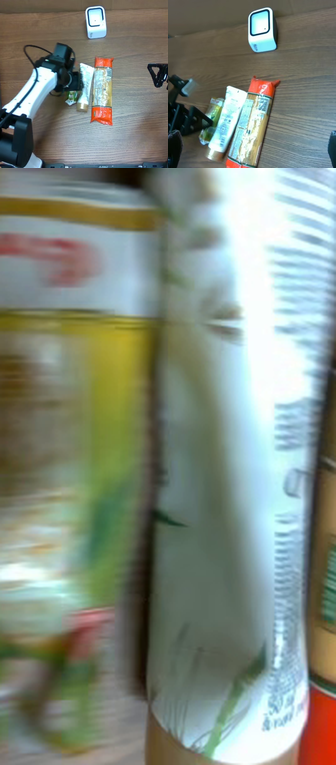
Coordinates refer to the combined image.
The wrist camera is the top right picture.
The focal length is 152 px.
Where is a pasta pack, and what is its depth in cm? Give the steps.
Position in the image: (251, 126)
Endpoints: (238, 120), (266, 127)
Size in the image = √((266 - 238)² + (127 - 120)²) = 29 px
Physical size ≈ 7.8 cm
Depth = focal length × physical size / size in the image = 152 × 7.8 / 29 = 40.9 cm
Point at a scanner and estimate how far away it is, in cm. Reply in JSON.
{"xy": [261, 29], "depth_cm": 49.6}
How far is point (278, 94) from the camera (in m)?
0.45
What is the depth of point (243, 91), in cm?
48.2
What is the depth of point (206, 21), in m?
0.74
